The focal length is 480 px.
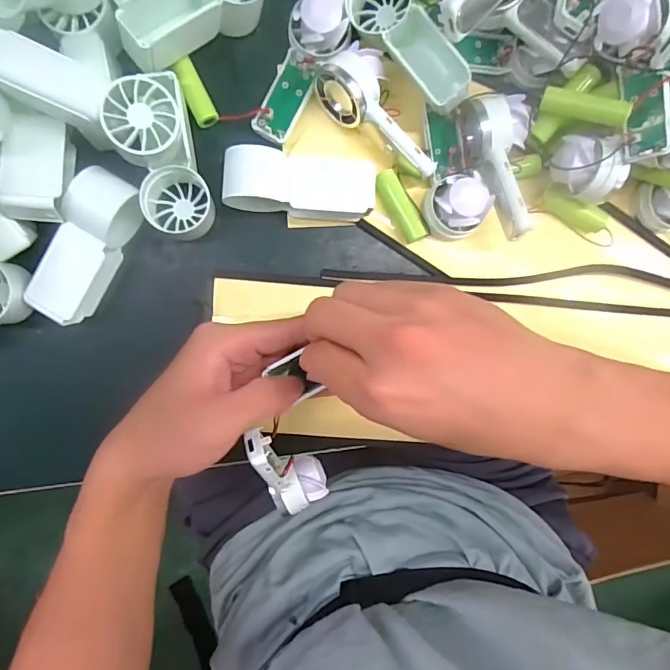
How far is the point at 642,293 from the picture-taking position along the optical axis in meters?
0.337

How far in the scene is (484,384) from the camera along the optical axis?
210mm

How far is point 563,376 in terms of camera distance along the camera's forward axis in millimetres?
213

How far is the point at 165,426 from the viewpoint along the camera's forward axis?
25.9cm

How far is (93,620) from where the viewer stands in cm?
27.1

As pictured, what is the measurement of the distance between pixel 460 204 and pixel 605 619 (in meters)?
0.263

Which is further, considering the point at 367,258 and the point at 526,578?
the point at 526,578

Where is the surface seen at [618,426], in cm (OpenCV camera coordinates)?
(12.8, 4.2, 21.7)

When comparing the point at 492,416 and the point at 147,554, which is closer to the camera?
the point at 492,416

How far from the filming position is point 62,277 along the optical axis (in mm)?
288

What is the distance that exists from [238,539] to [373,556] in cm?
13.7

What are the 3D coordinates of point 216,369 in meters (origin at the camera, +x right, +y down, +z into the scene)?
(-0.064, 0.019, 0.261)

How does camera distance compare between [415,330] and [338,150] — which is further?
[338,150]

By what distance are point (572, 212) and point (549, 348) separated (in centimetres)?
15.4

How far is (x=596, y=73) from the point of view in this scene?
0.955 feet

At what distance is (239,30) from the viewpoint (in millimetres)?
308

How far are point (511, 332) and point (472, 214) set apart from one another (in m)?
0.109

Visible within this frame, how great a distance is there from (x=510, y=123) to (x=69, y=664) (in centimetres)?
41.2

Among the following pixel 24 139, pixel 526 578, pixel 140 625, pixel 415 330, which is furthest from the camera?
pixel 526 578

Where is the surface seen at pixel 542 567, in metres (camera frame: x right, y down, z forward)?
(0.180, 0.202, 0.416)

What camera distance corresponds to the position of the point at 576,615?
11.29 inches

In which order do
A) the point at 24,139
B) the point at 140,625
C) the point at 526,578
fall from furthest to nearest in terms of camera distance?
the point at 526,578 > the point at 140,625 > the point at 24,139

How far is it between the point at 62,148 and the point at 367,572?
0.378 m
